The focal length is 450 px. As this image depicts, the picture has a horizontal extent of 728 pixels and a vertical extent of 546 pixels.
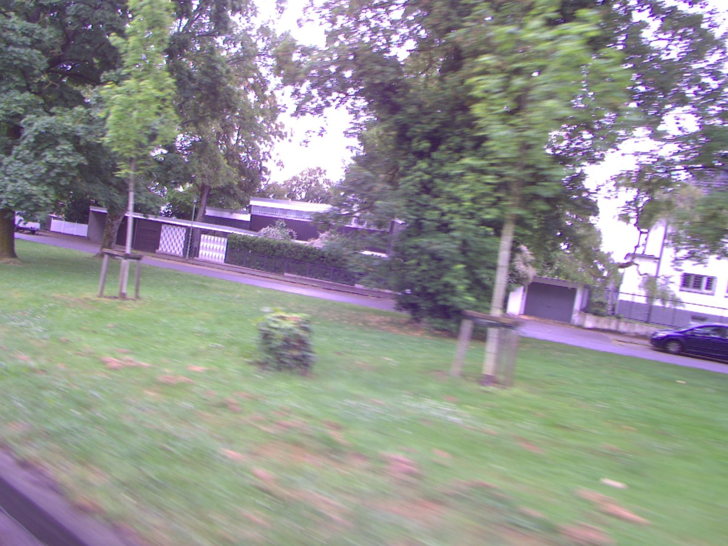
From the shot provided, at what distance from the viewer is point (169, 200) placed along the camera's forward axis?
4876 centimetres

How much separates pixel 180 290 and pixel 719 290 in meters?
30.1

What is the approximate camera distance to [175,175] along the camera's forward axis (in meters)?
18.8

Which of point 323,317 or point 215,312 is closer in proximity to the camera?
point 215,312

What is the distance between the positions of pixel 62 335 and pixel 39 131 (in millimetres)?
8766

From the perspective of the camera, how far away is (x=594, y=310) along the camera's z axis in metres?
25.4

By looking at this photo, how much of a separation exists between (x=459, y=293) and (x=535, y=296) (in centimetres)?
1985

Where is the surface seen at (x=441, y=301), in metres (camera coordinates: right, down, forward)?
(1.93, 0.69, 11.36)

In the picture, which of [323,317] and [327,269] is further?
[327,269]

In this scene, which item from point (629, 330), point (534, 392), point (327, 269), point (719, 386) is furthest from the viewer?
point (327, 269)

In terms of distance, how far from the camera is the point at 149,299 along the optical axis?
10562 millimetres

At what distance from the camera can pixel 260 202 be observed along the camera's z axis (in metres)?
43.8

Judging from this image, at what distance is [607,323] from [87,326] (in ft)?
82.0

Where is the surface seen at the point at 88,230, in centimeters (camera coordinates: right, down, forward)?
(-2838, -421, 4640)

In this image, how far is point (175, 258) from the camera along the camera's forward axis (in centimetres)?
3703

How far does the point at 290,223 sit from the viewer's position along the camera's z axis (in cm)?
4208

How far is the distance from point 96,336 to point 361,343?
4533 mm

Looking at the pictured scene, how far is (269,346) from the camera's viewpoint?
19.9ft

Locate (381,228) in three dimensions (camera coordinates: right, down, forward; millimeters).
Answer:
(610, -1457, 15536)

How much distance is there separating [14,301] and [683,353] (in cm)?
2407

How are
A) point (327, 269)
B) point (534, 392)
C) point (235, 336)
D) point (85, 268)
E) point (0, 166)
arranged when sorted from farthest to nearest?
point (327, 269) → point (85, 268) → point (0, 166) → point (235, 336) → point (534, 392)

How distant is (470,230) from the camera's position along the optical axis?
10.5 meters
